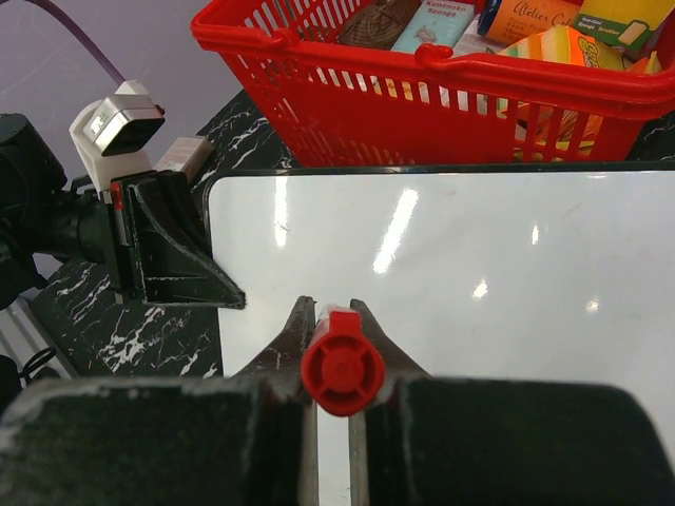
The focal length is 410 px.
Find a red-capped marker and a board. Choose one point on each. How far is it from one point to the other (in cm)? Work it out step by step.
Red-capped marker: pixel (343, 362), depth ≈ 6.9 cm
Board: pixel (475, 285), depth ≈ 26.7 cm
Offset in the image plane ≈ 8.6 cm
Depth offset = 26.7 − 6.9 = 19.8 cm
Total distance = √(offset in the image plane² + depth offset²) = √(8.6² + 19.8²) = 21.6 cm
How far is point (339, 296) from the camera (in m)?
0.300
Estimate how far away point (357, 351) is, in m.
0.069
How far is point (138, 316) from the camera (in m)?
0.562
